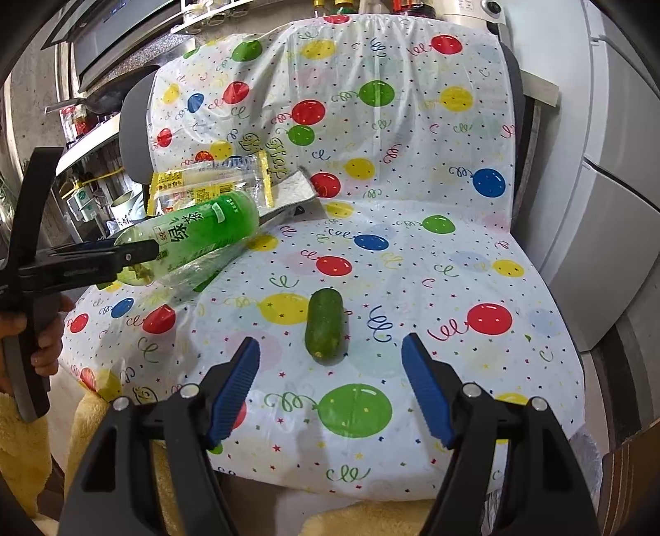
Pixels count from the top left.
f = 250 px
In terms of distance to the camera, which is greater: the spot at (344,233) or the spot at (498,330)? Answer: spot at (344,233)
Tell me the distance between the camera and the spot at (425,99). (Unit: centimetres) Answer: 28.2
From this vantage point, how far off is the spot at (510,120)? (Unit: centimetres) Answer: 25.0
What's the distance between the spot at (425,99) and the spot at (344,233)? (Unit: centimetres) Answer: 23.8
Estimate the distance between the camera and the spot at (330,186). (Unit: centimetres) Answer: 39.3
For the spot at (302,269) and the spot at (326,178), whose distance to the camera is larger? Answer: spot at (326,178)
